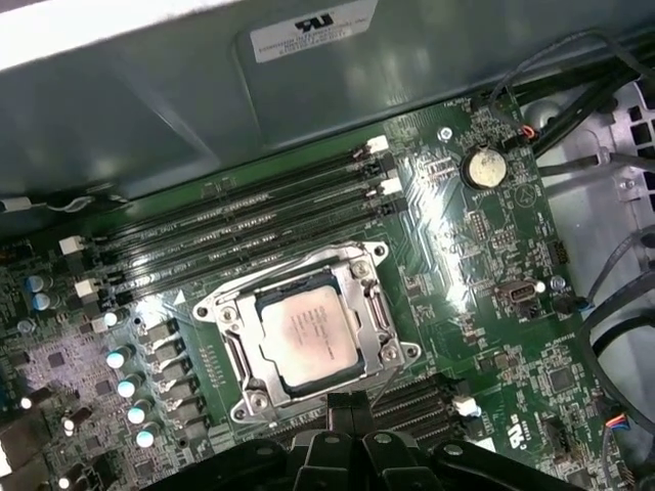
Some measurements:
**What's the as-the-crow-flies distance from the point at (459,214) to the point at (440,297) in millimetres? Digits only.**
44

**Is the point at (419,345) farther from the camera than the point at (407,26)? Yes or no?**
Yes.

**Estimate depth: the point at (214,87). I need it in millimetres. Digits only.**
108

**What's the depth of the point at (459,214) in this frame in millimetres? Digits only.**
212

